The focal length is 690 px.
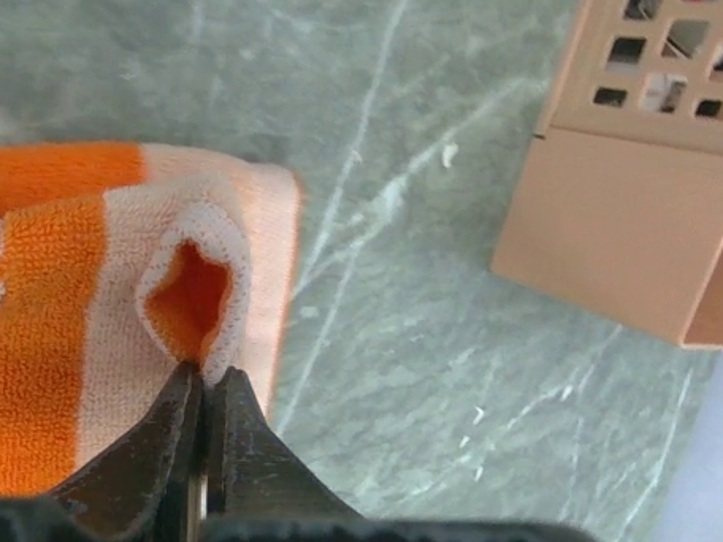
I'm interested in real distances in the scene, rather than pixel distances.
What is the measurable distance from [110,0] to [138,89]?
2.5cm

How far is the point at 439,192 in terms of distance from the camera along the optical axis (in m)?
0.293

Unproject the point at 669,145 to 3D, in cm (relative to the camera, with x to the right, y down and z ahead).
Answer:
(11.4, -4.7, 28.2)

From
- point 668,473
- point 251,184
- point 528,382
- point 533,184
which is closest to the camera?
point 251,184

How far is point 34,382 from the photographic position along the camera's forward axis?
0.160 m

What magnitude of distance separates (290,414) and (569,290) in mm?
129

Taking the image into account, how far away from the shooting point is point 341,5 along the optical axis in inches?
9.13

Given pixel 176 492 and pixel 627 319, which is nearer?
pixel 176 492

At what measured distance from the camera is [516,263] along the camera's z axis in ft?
1.066

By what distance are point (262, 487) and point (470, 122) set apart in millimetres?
235

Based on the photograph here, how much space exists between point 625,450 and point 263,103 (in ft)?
1.291

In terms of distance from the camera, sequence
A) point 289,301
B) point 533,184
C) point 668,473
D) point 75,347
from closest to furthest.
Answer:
1. point 75,347
2. point 289,301
3. point 533,184
4. point 668,473

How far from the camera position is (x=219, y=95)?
0.693 feet

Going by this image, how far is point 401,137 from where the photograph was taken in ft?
0.882

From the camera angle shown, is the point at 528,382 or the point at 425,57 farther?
the point at 528,382

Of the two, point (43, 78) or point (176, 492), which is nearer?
point (176, 492)

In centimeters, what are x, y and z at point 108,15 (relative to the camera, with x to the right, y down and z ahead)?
(-6.9, -7.1, 18.1)

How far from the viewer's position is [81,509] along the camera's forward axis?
6.8cm

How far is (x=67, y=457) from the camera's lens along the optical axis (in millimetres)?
165

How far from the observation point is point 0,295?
0.154 m

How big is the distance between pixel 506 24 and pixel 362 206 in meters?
0.094

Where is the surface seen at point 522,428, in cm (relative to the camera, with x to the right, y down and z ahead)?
(8.8, 8.9, 40.0)
